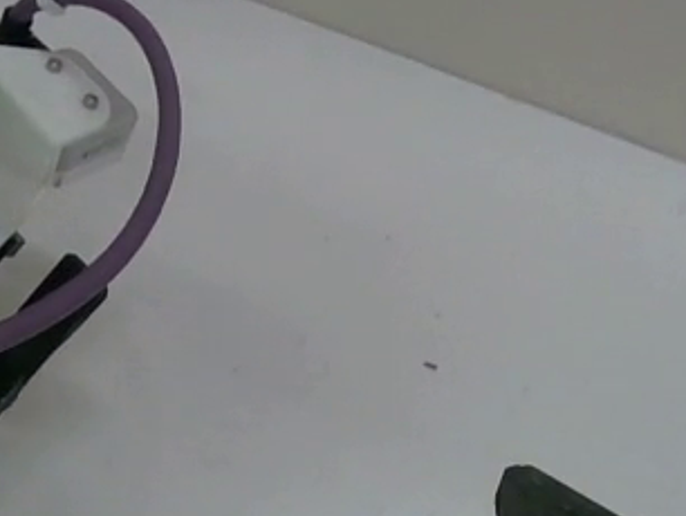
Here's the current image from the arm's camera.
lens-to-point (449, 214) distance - 20.6 in.
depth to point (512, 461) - 17.8 in.
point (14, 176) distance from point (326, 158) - 10.0 in.
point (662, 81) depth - 20.1 in.
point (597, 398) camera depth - 18.7 in.
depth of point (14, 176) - 11.9 in.
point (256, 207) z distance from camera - 20.1 in.
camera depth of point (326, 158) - 21.0 in.
